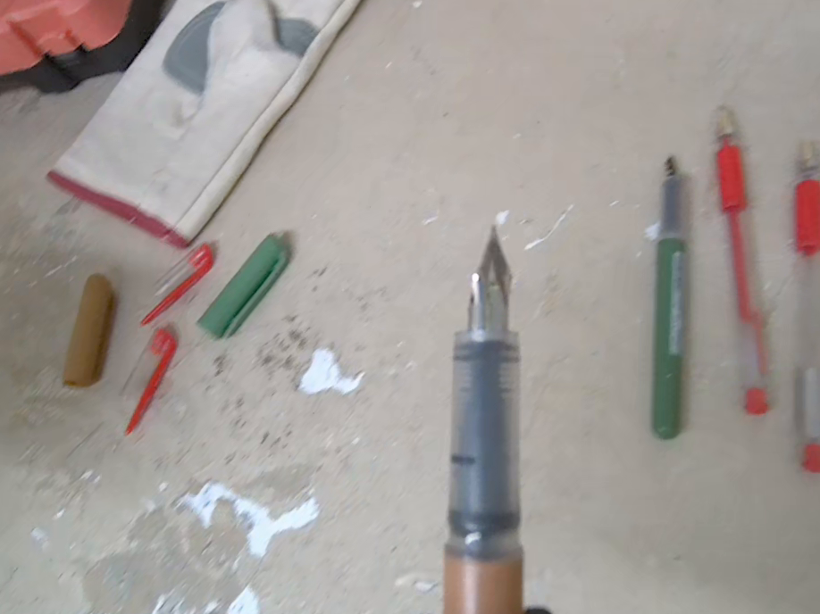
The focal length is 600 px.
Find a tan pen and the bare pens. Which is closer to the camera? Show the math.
Tan pen: pixel (484, 384), depth ≈ 8.9 cm
Bare pens: pixel (667, 309), depth ≈ 24.6 cm
Depths: 8.9 < 24.6
Closer to the camera: tan pen
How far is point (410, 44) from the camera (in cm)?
36.1
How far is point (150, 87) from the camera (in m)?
0.390
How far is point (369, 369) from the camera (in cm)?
28.0
